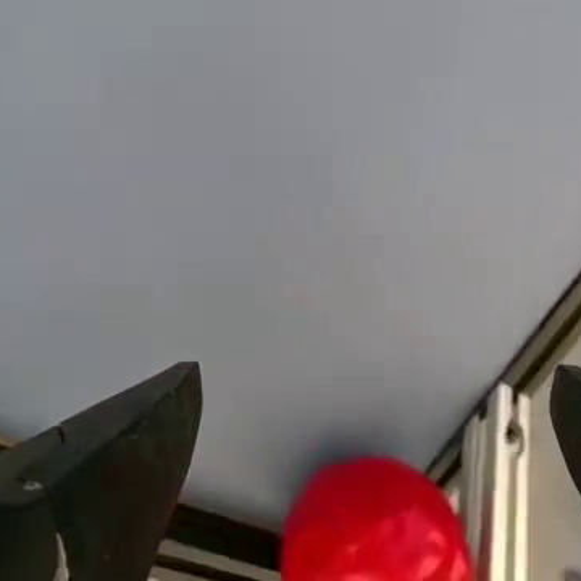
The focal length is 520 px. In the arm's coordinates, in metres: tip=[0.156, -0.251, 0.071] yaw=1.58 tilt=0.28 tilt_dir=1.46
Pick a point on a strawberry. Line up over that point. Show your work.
Strawberry: pixel (373, 520)
Going straight down, the gripper lands at: (274, 266)
Error right in the image ≈ 0.022 m
Error up in the image ≈ -0.080 m
Image right, in the arm's axes = (cos(yaw), sin(yaw)) = (cos(1.58), sin(1.58)) = (-0.009, 1.000)
Image up, in the arm's axes = (-sin(yaw), cos(yaw)) = (-1.000, -0.009)
Move = error right × image right + error up × image up = 0.022 × (-0.009, 1.000) + (-0.080) × (-1.000, -0.009) = (0.080, 0.023) m
New position = tip + move = (0.156, -0.251) + (0.080, 0.023) = (0.236, -0.228) m
Distance to move = √(0.080² + 0.023²) = 0.083 m
Lined up to begin with (within 0.02 m)? 0.083 ≥ 0.02, so no
